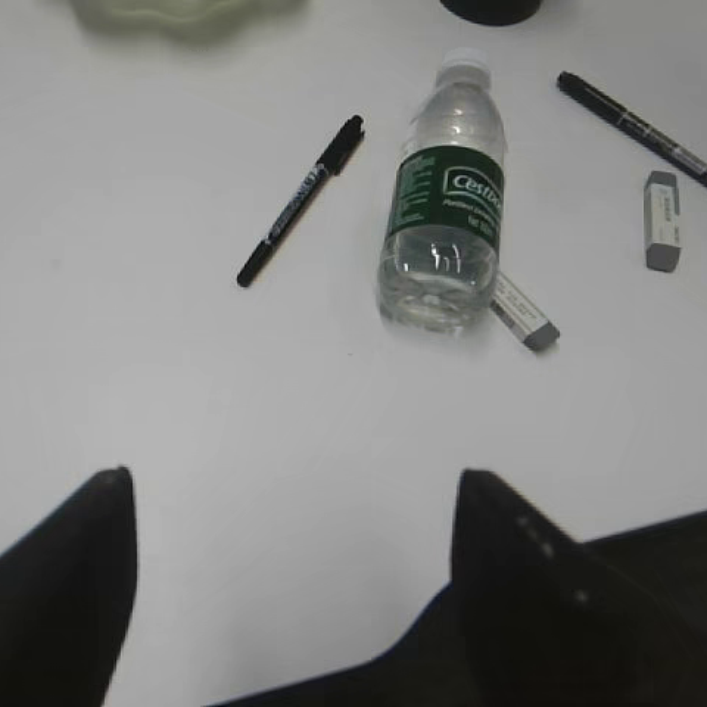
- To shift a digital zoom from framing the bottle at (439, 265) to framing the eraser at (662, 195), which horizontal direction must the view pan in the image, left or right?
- Right
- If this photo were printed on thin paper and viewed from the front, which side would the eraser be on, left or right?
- Right
